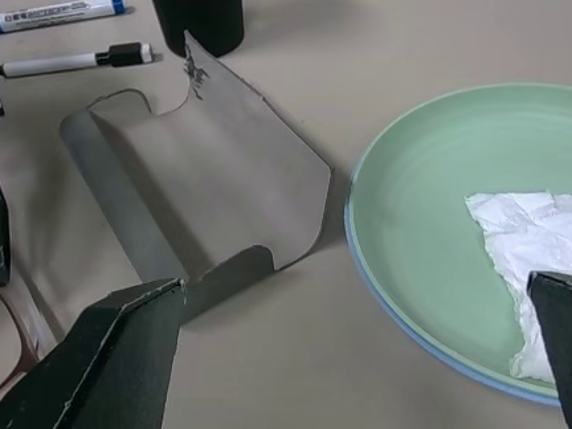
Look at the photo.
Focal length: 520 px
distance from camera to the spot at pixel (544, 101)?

Roughly 0.308m.

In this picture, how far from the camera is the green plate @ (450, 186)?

Roughly 0.285m.

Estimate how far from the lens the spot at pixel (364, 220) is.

Roughly 0.261m.

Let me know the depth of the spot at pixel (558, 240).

Roughly 0.247m.

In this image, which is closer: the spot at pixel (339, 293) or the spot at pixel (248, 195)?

The spot at pixel (339, 293).

